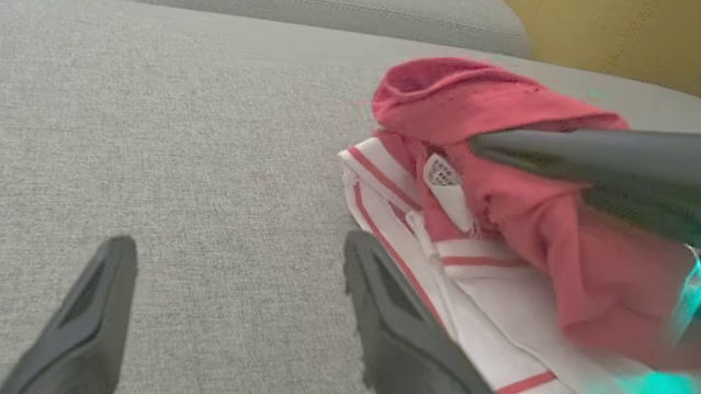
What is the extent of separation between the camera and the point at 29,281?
0.543 feet

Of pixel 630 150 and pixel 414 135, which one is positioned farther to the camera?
pixel 414 135

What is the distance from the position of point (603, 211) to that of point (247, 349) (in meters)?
0.124

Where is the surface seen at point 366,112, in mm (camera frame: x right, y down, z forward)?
(9, -50, 327)

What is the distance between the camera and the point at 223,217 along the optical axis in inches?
8.66

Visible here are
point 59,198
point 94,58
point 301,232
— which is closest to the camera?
point 59,198

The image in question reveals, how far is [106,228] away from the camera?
0.634 feet

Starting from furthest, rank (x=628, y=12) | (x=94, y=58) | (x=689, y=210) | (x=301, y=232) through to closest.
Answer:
(x=628, y=12) > (x=94, y=58) > (x=301, y=232) > (x=689, y=210)

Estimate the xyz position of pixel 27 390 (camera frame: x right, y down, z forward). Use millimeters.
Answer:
(-41, 25, 61)

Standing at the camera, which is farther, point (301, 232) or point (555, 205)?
point (301, 232)

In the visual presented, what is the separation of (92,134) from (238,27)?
185 mm

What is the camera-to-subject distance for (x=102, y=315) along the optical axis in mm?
76

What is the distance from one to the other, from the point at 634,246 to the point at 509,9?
721 mm

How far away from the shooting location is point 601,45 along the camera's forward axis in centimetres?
78.4

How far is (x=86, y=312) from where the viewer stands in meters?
0.077

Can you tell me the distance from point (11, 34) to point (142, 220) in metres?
0.171

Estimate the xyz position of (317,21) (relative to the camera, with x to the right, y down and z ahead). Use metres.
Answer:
(-0.041, -0.212, 0.654)

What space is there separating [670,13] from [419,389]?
806mm

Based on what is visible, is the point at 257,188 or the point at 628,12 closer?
the point at 257,188

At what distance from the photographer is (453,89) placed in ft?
0.665

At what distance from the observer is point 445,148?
0.209 metres

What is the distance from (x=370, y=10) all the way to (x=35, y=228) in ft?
1.839

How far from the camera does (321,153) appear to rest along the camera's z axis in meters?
0.278
